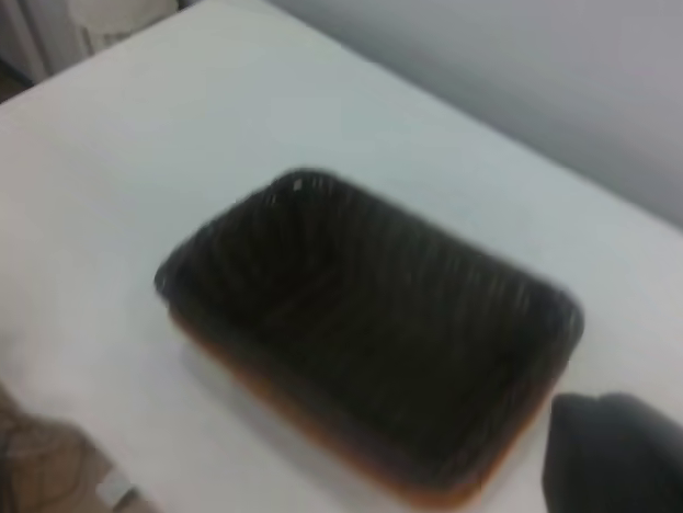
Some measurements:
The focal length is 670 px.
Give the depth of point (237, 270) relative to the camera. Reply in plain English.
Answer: Close to 60.9 cm.
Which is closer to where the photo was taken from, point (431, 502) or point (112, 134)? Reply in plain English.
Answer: Point (431, 502) is the nearer one.
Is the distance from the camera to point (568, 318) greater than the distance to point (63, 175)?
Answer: no
